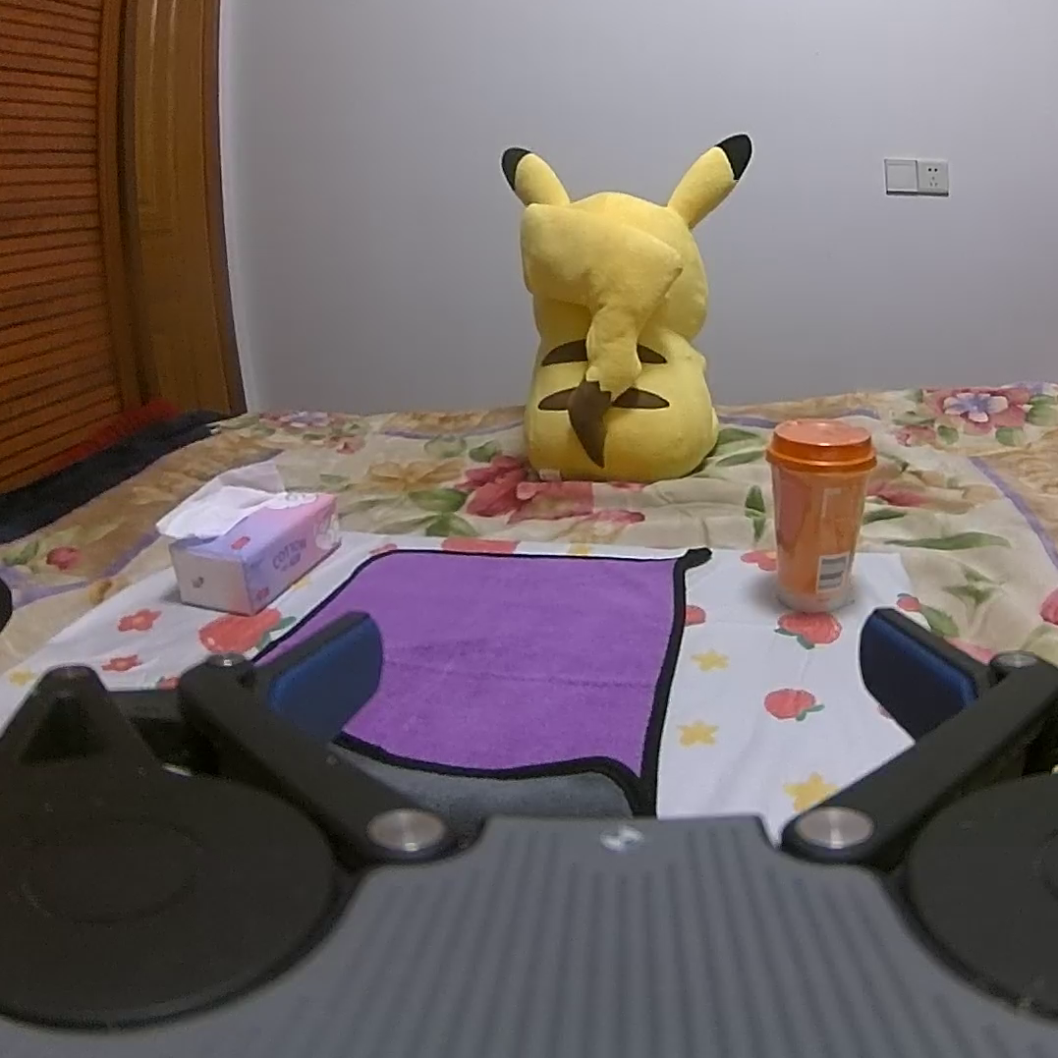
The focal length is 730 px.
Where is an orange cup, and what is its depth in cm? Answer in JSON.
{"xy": [819, 460], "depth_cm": 49.8}
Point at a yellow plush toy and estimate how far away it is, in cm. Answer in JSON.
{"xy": [612, 264], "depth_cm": 80.7}
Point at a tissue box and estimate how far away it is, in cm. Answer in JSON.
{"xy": [241, 571], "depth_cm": 52.8}
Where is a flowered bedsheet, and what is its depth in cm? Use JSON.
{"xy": [1016, 548], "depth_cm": 62.8}
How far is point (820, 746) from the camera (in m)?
0.382
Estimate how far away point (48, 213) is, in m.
0.782
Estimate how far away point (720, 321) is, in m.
1.834
